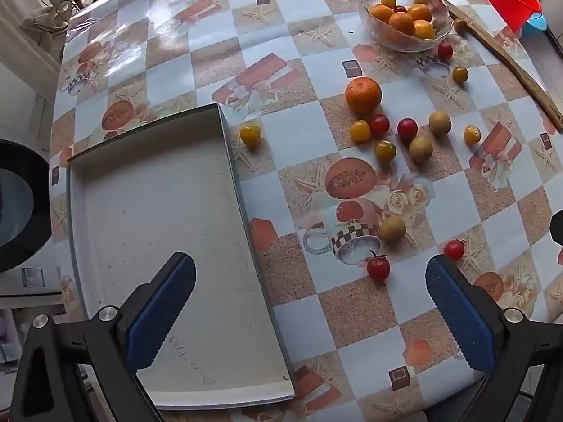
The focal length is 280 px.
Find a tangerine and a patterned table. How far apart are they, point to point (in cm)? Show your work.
Tangerine: at (363, 94), depth ≈ 26.7 cm
Patterned table: at (289, 138), depth ≈ 28.5 cm
Offset in the image plane ≈ 8.6 cm
Depth offset = 28.5 − 26.7 = 1.8 cm
Total distance = √(offset in the image plane² + depth offset²) = √(8.6² + 1.8²) = 8.8 cm
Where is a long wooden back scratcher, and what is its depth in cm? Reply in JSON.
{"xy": [487, 34], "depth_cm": 32.8}
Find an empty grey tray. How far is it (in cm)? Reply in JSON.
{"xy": [163, 210], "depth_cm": 25.8}
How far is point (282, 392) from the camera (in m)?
0.20
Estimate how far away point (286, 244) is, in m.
0.26
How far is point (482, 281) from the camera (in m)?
0.25
